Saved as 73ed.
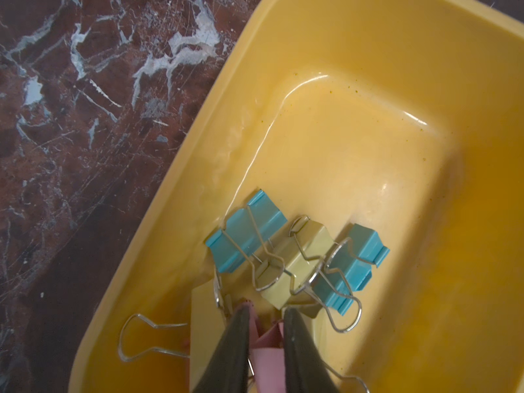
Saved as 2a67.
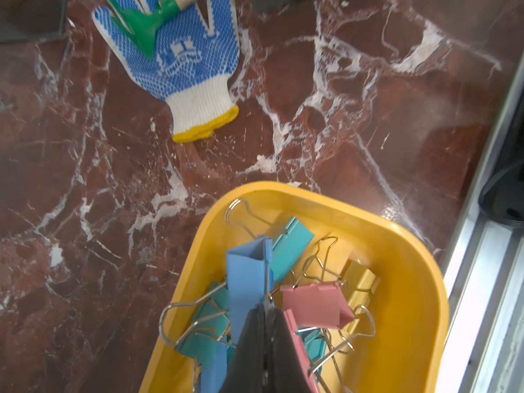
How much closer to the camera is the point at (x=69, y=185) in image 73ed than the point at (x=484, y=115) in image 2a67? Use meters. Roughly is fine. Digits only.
0.04
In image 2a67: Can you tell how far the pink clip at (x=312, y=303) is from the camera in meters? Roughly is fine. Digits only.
0.15
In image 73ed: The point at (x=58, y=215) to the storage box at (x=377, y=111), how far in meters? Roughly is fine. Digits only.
0.24
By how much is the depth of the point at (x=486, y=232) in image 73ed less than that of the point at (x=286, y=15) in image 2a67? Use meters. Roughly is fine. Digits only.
0.12
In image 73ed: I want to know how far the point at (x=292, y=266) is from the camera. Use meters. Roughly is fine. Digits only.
0.12
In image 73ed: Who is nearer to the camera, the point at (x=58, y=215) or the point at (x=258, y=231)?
point at (x=258, y=231)
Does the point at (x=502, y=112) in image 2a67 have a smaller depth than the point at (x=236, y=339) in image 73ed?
no
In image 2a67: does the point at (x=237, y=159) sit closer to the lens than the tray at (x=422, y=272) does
no
